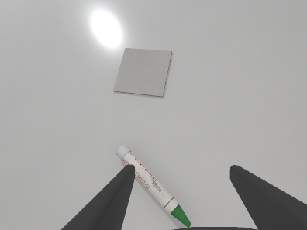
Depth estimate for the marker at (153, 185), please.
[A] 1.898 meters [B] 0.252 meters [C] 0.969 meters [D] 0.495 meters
B
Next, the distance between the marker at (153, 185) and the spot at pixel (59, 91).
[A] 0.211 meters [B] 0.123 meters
A
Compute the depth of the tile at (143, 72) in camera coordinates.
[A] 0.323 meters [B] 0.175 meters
A
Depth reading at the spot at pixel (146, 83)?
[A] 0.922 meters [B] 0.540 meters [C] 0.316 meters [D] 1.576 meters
C
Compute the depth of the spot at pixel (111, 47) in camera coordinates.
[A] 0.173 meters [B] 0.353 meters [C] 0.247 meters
B
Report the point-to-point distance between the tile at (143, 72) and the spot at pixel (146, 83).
0.019 meters
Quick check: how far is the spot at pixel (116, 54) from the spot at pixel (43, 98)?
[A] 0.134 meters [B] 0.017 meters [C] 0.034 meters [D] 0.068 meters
A
